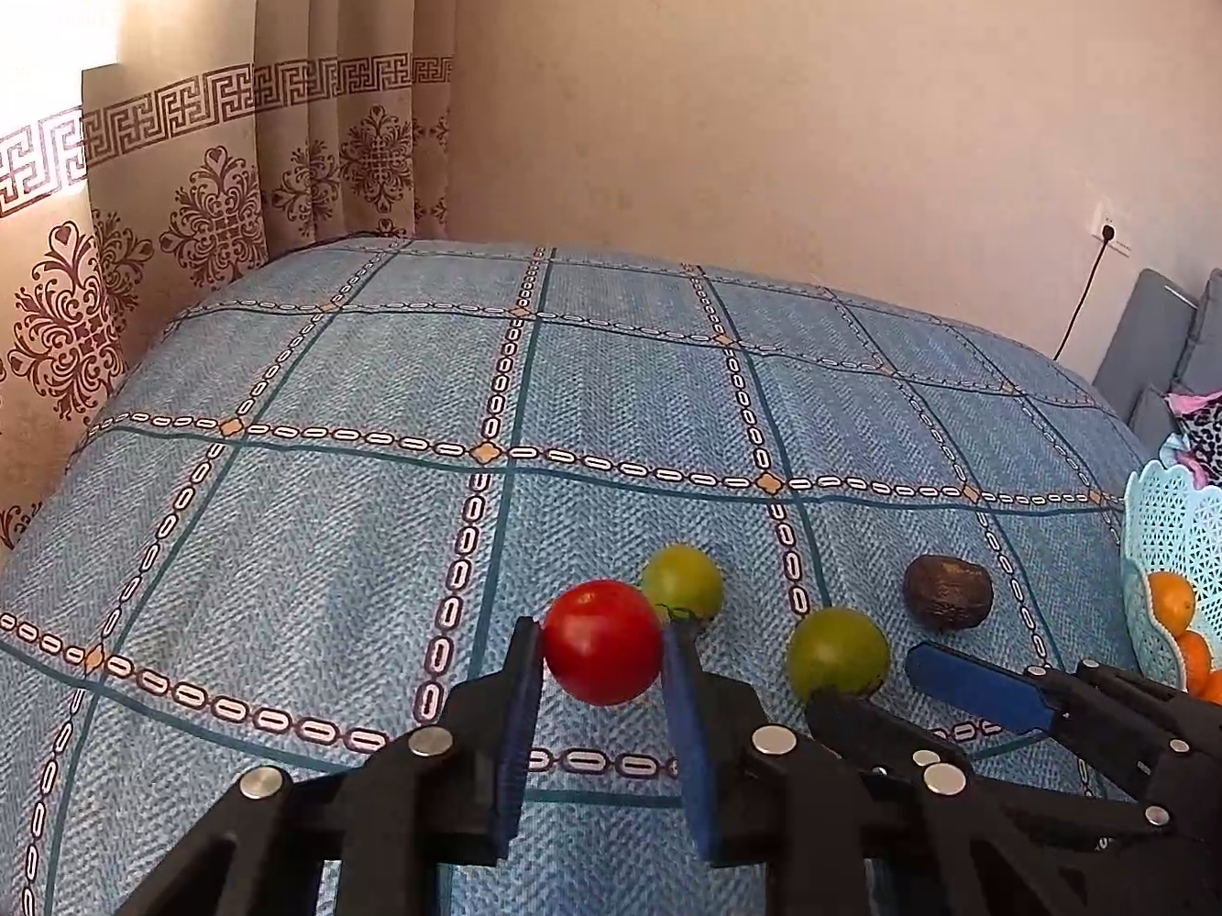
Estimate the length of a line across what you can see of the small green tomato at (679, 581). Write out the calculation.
Physical span ≈ 2.8 cm
Endpoints: (639, 579), (723, 585)
Span in pixels = √((723 − 639)² + (585 − 579)²) = 84 px
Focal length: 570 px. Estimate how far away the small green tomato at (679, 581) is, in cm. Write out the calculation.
Depth = focal length × physical span / span in pixels = 570 × 2.8 / 84 = 19.0 cm
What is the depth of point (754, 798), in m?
0.070
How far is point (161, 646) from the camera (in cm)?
14.7
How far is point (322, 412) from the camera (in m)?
0.244
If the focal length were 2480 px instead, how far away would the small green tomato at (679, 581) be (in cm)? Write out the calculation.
Depth = focal length × physical span / span in pixels = 2480 × 2.8 / 84 = 82.7 cm
